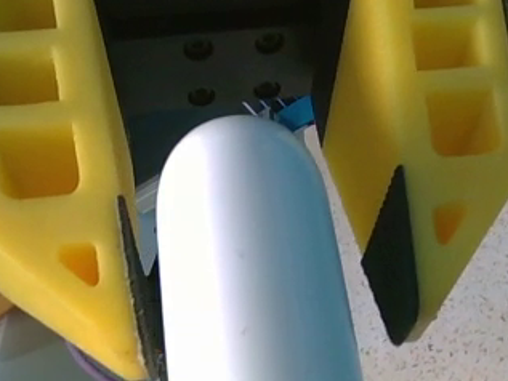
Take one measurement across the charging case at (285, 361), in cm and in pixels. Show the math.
Real size: about 2.1 cm
Endpoints: (169, 376), (358, 353)
Apparent size = sqrt((358 - 169)^2 + (376 - 353)^2) = 190 px
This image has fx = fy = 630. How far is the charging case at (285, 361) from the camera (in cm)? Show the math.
Distance from the camera = focal length * real size / apparent size = 630 * 2.1 / 190 = 7.0 cm
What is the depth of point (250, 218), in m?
0.07
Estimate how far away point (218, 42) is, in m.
0.13
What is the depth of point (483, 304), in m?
0.46
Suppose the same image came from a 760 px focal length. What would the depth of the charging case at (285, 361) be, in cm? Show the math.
Distance from the camera = focal length * real size / apparent size = 760 * 2.1 / 190 = 8.4 cm
